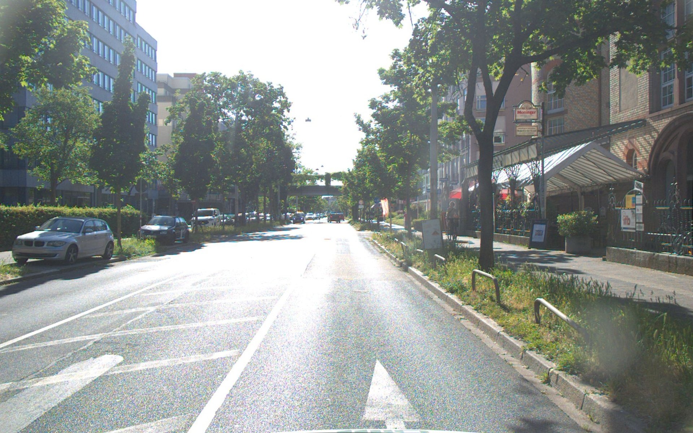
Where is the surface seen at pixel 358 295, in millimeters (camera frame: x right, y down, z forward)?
(121, 1556, 11540)

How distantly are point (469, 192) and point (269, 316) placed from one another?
24.7 m

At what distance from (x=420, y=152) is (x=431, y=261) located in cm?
751

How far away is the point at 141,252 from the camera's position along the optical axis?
23746 mm

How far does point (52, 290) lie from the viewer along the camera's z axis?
41.0ft

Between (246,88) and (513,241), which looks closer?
(513,241)

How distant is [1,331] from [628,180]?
2067cm

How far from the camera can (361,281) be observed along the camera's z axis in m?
13.8

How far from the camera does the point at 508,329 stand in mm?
7366

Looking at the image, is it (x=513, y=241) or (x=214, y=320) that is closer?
(x=214, y=320)

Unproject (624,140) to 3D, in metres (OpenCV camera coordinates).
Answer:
(10.47, -2.66, 22.44)

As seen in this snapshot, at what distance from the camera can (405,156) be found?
80.4ft

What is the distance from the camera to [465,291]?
1092 cm

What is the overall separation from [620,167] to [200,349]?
62.6ft

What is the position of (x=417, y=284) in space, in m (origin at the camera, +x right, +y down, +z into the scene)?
(1.52, 1.59, 13.58)

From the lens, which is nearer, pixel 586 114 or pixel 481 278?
pixel 481 278

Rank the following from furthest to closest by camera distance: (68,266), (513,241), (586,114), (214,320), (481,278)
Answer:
1. (586,114)
2. (513,241)
3. (68,266)
4. (481,278)
5. (214,320)

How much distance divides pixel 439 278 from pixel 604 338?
7.33 metres

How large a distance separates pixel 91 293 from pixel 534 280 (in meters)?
8.55

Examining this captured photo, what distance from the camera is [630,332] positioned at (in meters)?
5.74

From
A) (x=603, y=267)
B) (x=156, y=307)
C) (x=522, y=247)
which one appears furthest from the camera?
(x=522, y=247)

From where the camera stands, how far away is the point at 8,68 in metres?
15.1

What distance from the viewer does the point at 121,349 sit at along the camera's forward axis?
21.6 ft
